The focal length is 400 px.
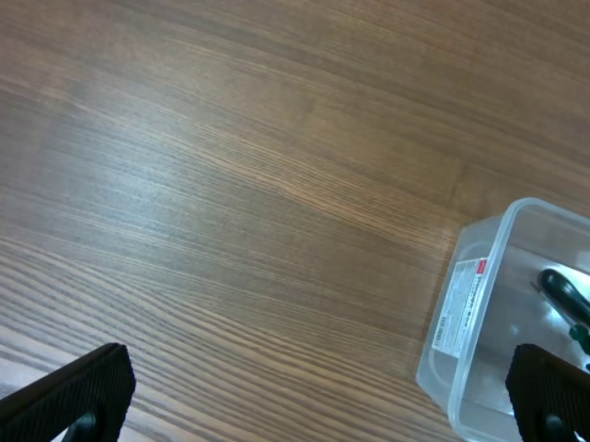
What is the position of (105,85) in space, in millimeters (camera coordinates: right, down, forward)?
(-174, -125, 379)

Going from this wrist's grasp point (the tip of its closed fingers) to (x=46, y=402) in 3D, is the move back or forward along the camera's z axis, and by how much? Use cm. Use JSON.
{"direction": "back", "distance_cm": 2.5}

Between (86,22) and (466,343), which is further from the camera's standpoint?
(86,22)

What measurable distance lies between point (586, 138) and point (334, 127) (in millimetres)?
279

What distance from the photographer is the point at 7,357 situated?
344 millimetres

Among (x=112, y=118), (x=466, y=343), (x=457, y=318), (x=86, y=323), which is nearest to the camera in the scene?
(x=466, y=343)

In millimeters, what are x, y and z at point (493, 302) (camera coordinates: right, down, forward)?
(196, 81, 379)

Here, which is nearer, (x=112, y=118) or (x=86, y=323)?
(x=86, y=323)

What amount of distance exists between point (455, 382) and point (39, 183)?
1.238 feet

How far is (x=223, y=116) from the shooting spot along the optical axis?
1.258ft

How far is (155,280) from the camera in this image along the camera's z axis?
360 mm

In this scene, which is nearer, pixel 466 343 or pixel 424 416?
pixel 466 343

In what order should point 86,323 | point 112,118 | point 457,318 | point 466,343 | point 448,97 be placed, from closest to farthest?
point 466,343 → point 457,318 → point 86,323 → point 112,118 → point 448,97

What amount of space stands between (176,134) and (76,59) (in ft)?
0.38

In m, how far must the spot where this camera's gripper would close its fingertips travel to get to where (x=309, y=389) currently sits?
0.29

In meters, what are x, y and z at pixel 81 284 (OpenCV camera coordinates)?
(-0.183, 0.055, 0.355)

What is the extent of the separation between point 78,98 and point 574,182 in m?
0.50

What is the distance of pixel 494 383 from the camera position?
36.9cm

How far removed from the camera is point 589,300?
38.5 centimetres

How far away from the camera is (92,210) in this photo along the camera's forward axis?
36.4 centimetres

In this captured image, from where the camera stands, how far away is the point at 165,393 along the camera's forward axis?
1.143 feet

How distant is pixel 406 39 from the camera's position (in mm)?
408

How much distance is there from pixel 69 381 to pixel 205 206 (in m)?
0.30

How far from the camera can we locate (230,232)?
0.37 meters

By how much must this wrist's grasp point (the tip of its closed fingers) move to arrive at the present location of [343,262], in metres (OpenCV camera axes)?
(0.040, 0.005, 0.278)

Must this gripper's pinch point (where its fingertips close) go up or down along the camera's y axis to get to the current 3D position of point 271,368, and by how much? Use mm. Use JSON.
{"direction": "down", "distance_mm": 98}

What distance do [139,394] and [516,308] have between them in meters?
0.36
